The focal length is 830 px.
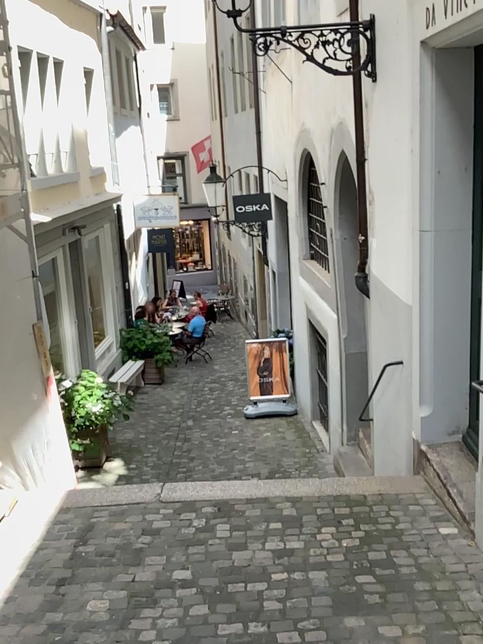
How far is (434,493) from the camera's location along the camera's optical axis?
4.72m

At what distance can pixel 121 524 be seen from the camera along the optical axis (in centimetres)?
450

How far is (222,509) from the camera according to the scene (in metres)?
4.65

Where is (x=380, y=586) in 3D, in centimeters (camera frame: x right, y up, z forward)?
(59, -113, 346)

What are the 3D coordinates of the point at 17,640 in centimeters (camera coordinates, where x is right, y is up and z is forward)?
(-87, -123, 317)

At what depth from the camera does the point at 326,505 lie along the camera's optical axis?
15.2ft

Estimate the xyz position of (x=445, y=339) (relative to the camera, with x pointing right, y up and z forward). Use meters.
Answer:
(1.23, -0.10, 4.90)

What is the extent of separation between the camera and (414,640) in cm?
296

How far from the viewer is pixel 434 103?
471 centimetres

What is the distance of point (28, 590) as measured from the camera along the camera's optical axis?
3657mm

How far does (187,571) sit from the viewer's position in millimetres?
3771

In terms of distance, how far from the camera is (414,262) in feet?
16.2
